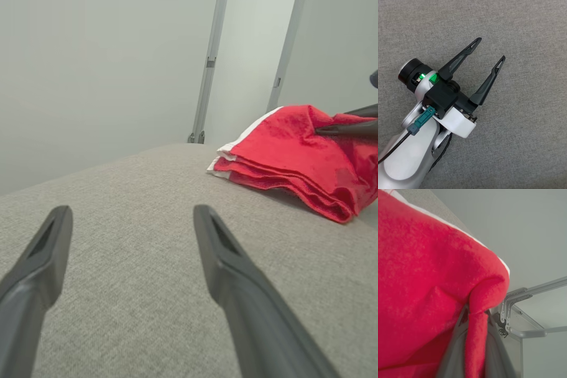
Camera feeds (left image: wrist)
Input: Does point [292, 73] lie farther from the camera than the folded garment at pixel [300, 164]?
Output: yes
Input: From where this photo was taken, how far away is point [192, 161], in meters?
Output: approx. 0.463 meters
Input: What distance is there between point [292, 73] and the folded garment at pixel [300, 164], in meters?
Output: approx. 0.800 meters
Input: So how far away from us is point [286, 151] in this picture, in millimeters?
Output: approx. 383 millimeters
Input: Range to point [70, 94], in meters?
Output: approx. 0.650 meters
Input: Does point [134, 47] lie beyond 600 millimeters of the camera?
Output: yes
